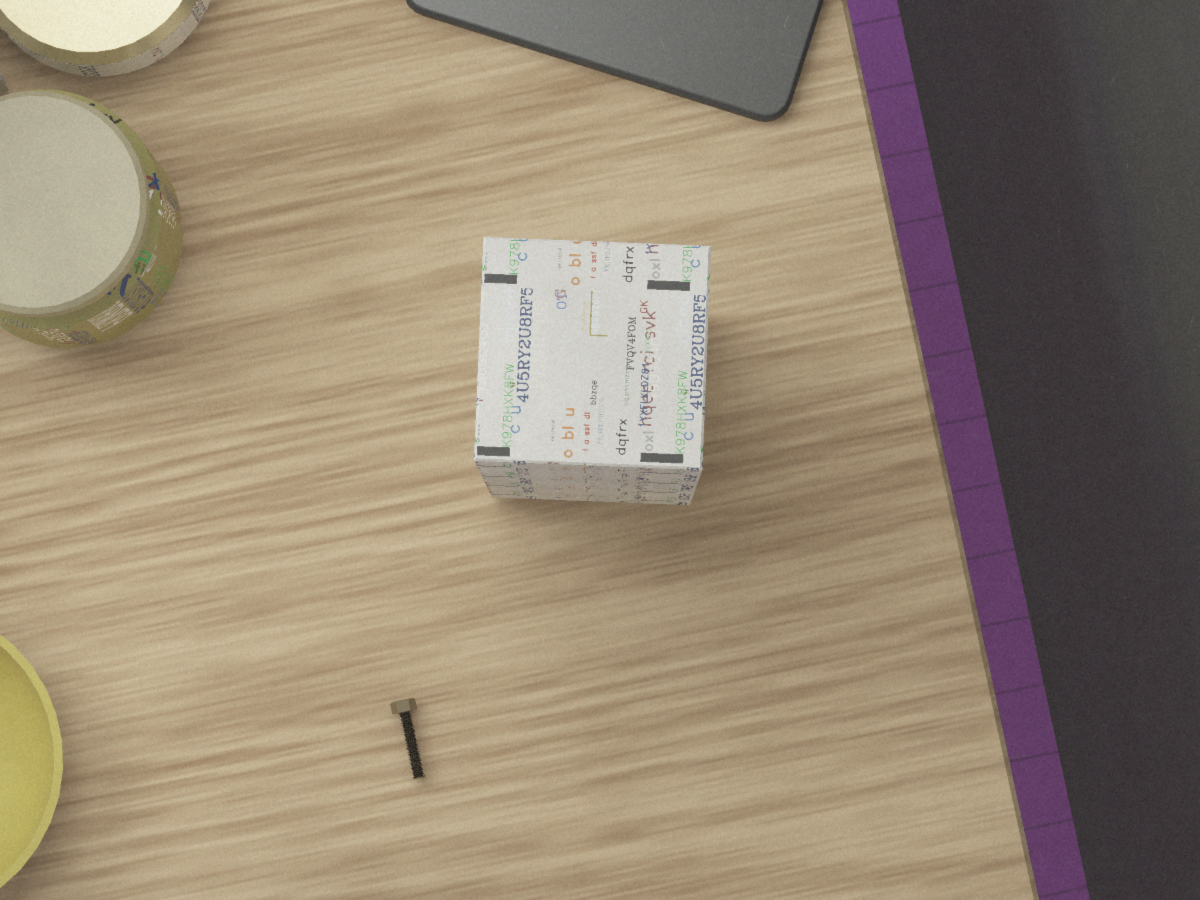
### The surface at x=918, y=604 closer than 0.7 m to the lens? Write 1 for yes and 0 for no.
0

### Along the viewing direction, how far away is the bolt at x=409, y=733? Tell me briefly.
About 1.52 m from the camera.

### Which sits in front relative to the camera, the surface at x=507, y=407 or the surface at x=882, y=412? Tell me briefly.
The surface at x=507, y=407.

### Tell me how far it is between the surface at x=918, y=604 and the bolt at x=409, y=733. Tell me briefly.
Around 0.18 m.

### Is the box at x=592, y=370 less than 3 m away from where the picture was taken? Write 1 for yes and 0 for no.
1

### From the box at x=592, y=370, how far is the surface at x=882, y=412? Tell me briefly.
Close to 0.23 m.

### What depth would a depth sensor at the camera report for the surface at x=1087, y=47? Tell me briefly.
Estimated at 1.54 m.

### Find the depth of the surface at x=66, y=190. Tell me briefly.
I'd estimate 1.44 m.

